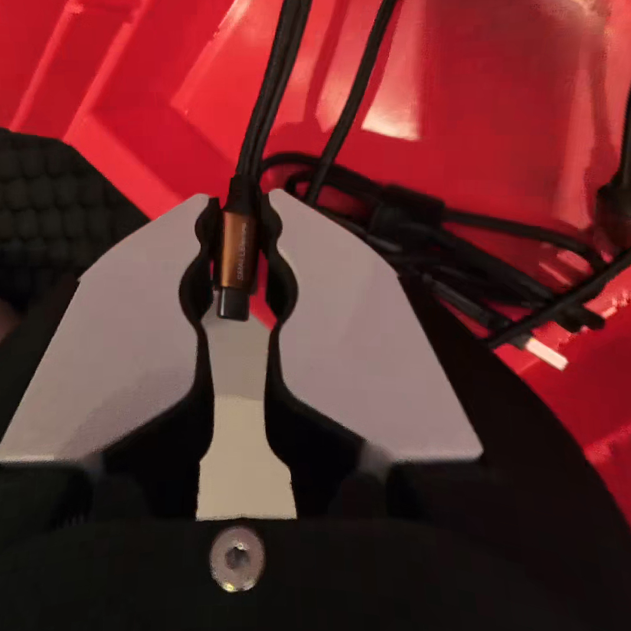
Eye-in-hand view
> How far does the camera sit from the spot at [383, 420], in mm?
75 mm
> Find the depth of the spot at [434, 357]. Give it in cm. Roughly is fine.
9 cm
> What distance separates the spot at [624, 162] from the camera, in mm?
140 mm
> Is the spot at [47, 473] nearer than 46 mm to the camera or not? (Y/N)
N
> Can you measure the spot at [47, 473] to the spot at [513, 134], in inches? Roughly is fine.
7 in
